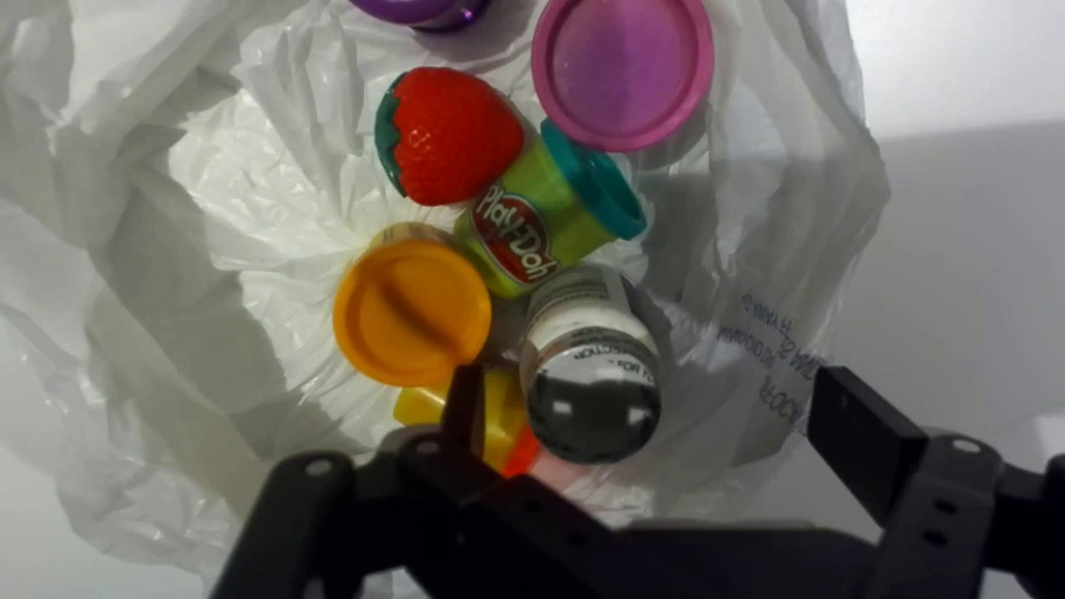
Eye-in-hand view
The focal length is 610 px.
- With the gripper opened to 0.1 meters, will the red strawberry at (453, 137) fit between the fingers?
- yes
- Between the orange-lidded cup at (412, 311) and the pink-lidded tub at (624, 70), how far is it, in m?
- 0.100 meters
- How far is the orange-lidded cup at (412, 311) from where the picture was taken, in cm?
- 20.1 centimeters
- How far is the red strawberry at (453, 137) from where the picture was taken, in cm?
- 19.6 centimeters
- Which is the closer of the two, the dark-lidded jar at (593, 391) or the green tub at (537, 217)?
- the dark-lidded jar
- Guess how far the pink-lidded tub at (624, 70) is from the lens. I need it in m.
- 0.176 meters
